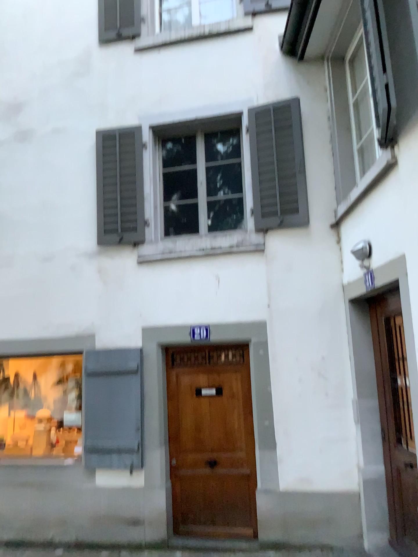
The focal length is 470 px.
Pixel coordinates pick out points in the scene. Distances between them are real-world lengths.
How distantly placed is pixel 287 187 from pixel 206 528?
3547mm

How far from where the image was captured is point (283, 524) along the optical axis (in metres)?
4.39

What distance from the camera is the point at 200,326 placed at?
16.0 feet

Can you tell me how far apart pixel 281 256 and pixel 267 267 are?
0.57 ft

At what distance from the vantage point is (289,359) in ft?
15.2

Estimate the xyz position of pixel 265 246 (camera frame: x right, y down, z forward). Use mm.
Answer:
(597, -276, 4836)

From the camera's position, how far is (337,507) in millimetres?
4266

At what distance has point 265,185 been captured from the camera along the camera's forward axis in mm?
4898

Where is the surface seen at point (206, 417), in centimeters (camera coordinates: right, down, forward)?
(-1, 153, 490)

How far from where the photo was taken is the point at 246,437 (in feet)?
15.6

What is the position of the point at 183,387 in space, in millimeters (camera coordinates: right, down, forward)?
(-270, 1228, 4984)

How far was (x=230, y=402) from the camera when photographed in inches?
193

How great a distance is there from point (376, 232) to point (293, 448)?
2.23 metres

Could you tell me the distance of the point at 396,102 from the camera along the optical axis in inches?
121

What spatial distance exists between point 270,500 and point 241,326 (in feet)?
5.56

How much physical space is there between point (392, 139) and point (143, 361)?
324 centimetres

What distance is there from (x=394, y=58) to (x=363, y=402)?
9.69 feet

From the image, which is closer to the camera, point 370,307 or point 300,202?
point 370,307

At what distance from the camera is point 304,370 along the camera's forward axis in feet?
15.1

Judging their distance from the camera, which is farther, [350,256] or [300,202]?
[300,202]
